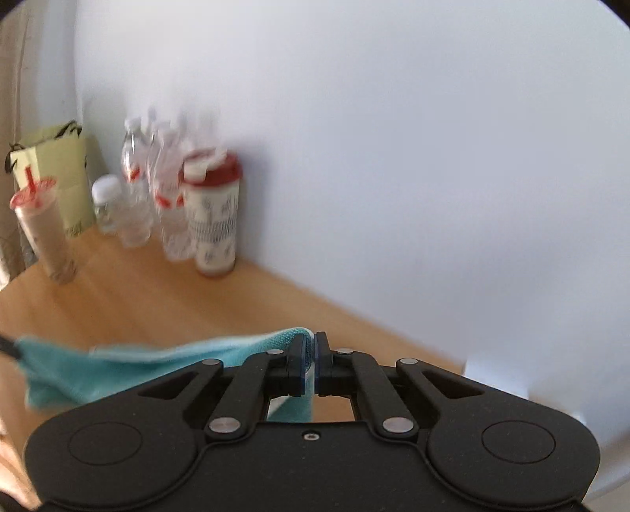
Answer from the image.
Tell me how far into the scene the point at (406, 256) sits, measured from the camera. Close to 13.2 inches.
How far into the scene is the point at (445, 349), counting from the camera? Close to 14.8 inches.
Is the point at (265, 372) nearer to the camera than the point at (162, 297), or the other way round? It's the point at (265, 372).
